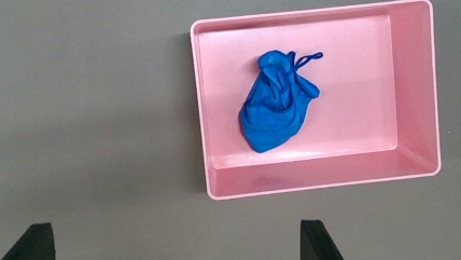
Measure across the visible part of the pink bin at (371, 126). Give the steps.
Real size ≈ 33.2 cm
Edges: (200, 110), (436, 87)
Apparent size = √((436 − 200)² + (110 − 87)²) = 237 px
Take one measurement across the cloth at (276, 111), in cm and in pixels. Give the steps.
Real size ≈ 14.8 cm
Edges: (262, 152), (294, 60)
Apparent size = √((294 − 262)² + (152 − 60)²) = 97 px
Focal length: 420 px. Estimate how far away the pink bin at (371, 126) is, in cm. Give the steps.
Distance = focal length × real size ÷ apparent size = 420 × 33.2 ÷ 237 = 58.8 cm
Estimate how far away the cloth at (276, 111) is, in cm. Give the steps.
Distance = focal length × real size ÷ apparent size = 420 × 14.8 ÷ 97 = 64.1 cm
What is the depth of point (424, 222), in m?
0.662
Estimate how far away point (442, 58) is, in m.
0.640
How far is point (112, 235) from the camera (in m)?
0.655
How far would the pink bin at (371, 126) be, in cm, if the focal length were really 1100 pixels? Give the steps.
Distance = focal length × real size ÷ apparent size = 1100 × 33.2 ÷ 237 = 154.1 cm
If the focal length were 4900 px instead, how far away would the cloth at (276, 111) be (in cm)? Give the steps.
Distance = focal length × real size ÷ apparent size = 4900 × 14.8 ÷ 97 = 747.6 cm
